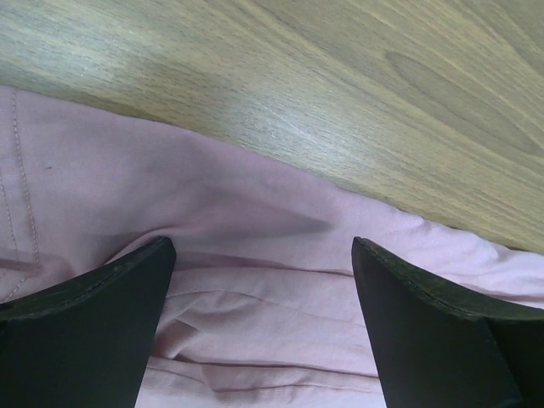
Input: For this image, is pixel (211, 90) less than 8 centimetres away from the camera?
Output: No.
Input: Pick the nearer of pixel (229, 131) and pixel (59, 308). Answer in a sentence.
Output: When pixel (229, 131) and pixel (59, 308) are compared by distance to the camera, the closer is pixel (59, 308).
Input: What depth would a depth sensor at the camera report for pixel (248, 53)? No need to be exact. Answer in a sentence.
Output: The distance between the lens and pixel (248, 53) is 14 centimetres.
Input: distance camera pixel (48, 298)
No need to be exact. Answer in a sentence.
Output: Pixel (48, 298) lies at roughly 8 centimetres from the camera.
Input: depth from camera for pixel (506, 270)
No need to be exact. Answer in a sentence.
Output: From where the picture was taken, pixel (506, 270) is about 25 centimetres away.
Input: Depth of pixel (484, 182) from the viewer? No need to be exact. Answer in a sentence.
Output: The camera sees pixel (484, 182) at a depth of 22 centimetres.
